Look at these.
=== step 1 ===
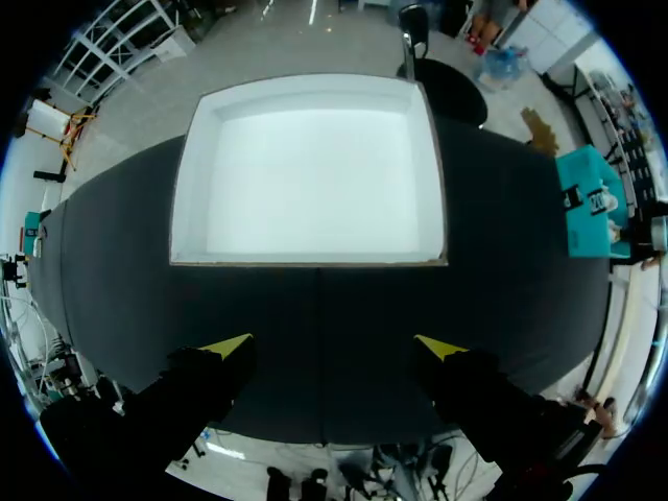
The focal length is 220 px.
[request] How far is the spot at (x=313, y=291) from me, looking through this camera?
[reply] 351 mm
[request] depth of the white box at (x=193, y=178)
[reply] 296 mm
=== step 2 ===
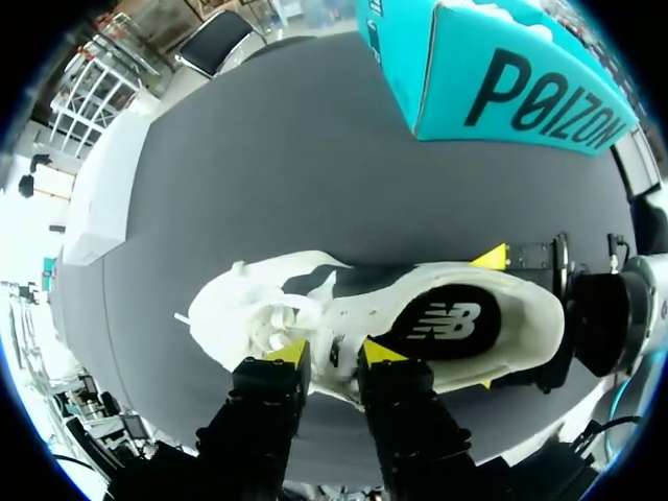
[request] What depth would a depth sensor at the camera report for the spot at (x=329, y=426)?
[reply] 188 mm
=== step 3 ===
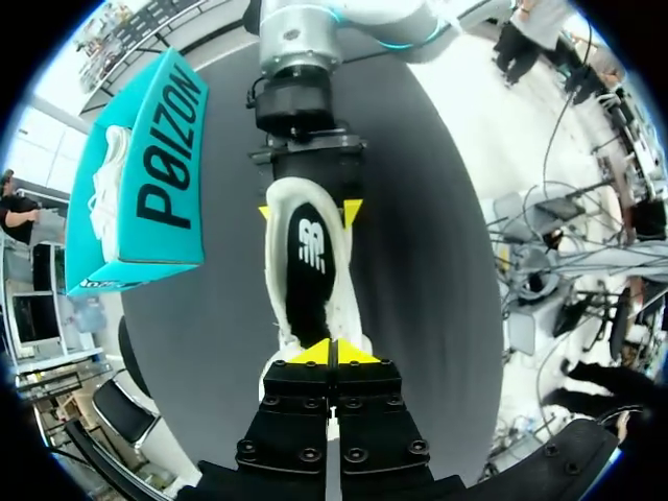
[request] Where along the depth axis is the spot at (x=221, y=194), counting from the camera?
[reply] 297 mm
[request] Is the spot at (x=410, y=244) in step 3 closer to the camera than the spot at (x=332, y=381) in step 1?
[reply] yes
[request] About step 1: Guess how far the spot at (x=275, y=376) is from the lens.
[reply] 351 mm
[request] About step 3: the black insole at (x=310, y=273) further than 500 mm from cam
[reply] no
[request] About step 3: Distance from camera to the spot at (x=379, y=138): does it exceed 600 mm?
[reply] no
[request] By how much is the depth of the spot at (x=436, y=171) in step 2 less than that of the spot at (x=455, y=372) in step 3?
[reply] 63 mm
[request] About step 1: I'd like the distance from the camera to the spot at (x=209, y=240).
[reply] 353 mm
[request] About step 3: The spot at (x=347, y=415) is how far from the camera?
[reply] 62 mm
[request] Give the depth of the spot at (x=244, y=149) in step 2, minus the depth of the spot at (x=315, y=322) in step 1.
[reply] -115 mm
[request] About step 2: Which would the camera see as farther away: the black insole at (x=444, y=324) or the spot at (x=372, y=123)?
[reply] the spot at (x=372, y=123)
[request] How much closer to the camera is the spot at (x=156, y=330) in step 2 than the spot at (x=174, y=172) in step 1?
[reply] 112 mm
